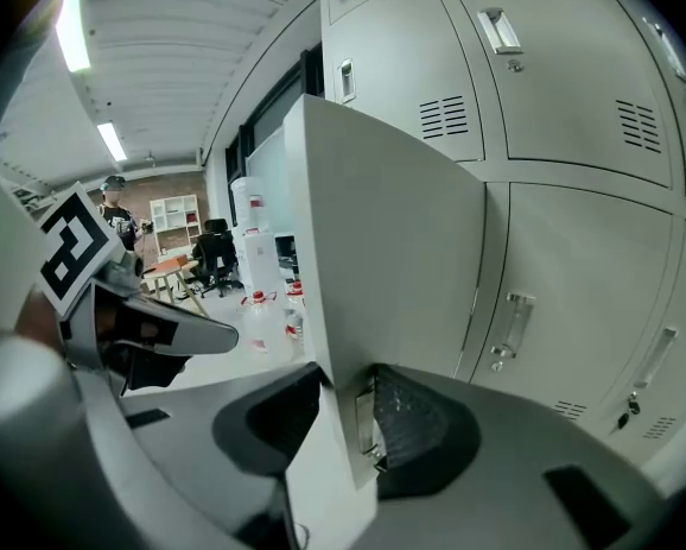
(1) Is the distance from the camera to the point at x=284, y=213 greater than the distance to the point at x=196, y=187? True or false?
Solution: false
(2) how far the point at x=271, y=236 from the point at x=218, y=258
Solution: roughly 5.6 feet
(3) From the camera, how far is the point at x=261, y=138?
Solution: roughly 6.4 feet
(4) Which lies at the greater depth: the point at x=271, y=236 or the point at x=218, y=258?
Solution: the point at x=218, y=258
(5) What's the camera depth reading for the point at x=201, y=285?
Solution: roughly 8.9 feet
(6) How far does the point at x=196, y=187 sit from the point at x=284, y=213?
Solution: roughly 10.1 feet
